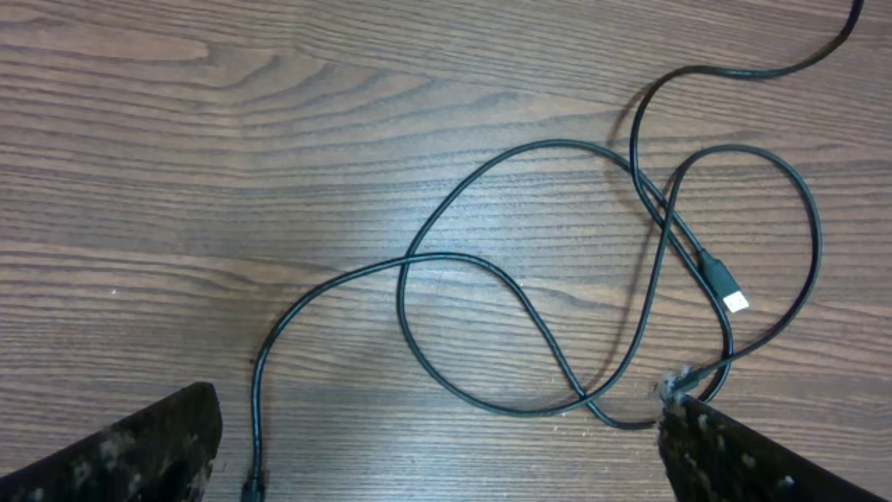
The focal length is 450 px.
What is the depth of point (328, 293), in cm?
26.6
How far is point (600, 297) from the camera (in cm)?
29.8
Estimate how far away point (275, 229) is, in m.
0.262
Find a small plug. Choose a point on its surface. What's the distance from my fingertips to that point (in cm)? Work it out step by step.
Where the fingertips would meet: pixel (443, 412), depth ≈ 9.5 cm
Small plug: pixel (714, 269), depth ≈ 30.5 cm
Ahead = object depth - fingertip depth = 30.5 - 9.5 = 21.0 cm
Right of the fingertips ≈ 18.1 cm
Down from the fingertips ≈ -2.2 cm
Total distance = √(ahead² + right² + down²) = √(21.0² + 18.1² + (-2.2)²) = 27.8 cm
